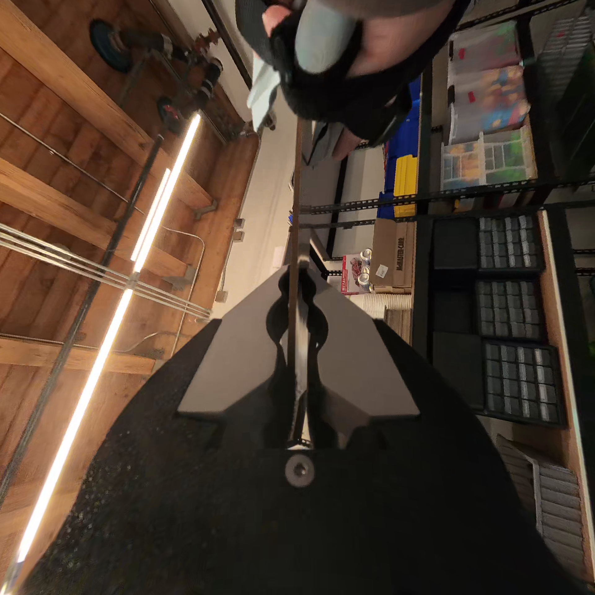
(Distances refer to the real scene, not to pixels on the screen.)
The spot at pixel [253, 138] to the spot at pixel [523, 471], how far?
3.57 meters

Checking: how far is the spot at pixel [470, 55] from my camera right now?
1.40 meters

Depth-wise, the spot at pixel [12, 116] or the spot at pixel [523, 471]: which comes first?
The spot at pixel [523, 471]

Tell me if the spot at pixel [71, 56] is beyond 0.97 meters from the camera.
Yes

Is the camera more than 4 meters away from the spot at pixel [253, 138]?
No

